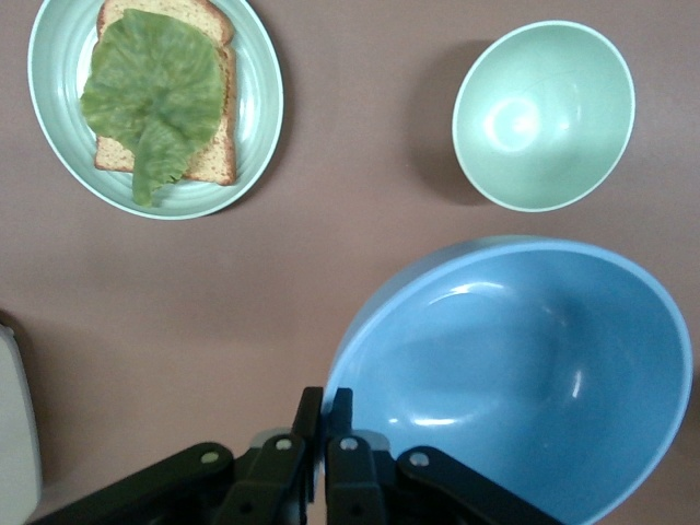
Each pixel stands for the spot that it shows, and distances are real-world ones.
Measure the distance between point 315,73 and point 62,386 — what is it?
0.40m

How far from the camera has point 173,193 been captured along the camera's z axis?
1.210 ft

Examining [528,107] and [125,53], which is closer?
[125,53]

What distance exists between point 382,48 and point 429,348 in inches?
10.45

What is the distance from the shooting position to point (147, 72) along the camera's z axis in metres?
0.32

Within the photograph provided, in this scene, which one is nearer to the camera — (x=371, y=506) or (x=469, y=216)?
(x=371, y=506)

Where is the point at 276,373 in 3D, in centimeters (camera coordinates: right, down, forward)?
(-7.9, 10.9, 43.3)

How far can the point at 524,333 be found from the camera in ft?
0.62

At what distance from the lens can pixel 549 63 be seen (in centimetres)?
33.2

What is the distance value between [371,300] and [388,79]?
268 millimetres

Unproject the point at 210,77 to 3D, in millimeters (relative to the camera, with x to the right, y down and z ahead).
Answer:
(-109, -145, 322)

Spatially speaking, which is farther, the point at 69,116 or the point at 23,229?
the point at 23,229

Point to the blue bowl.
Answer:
(514,371)

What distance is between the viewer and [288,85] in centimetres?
35.4

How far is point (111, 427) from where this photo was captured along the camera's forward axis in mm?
453

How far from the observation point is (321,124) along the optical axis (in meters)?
0.36

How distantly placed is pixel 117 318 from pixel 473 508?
0.41 metres

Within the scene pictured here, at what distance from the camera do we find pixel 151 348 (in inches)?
16.73
